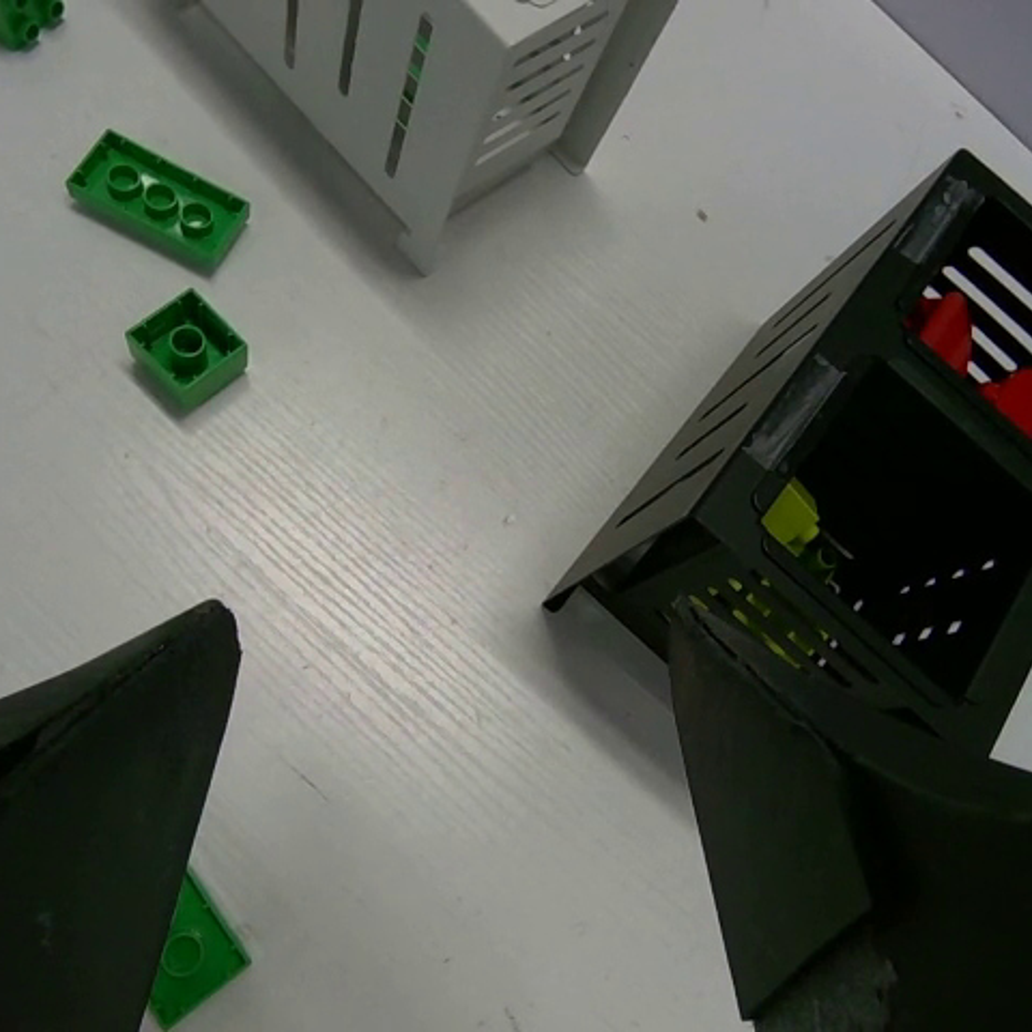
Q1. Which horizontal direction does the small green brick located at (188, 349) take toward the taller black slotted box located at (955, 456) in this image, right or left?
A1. Right.

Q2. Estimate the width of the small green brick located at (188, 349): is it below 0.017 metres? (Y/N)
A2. N.

